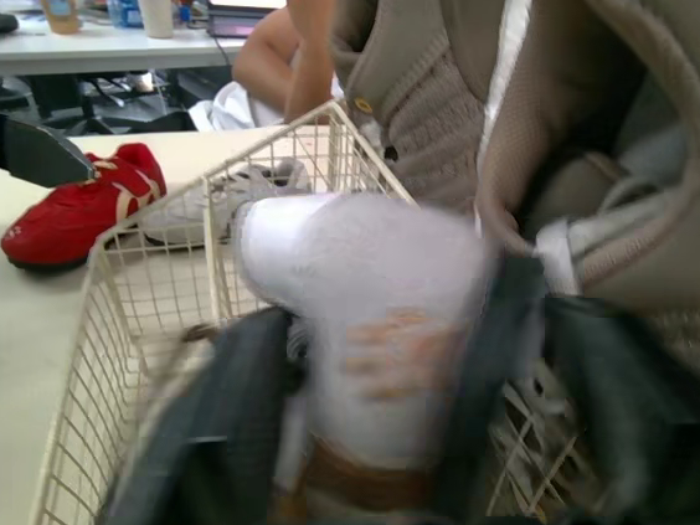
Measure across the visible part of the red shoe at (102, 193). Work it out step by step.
Actual size: about 15.5 cm
Edge pixels: (17, 266), (150, 154)
Apparent size = sqrt((150 - 17)^2 + (266 - 154)^2) = 174 px
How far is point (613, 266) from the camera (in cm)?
8.7
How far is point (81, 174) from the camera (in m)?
0.228
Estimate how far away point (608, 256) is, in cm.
8.8
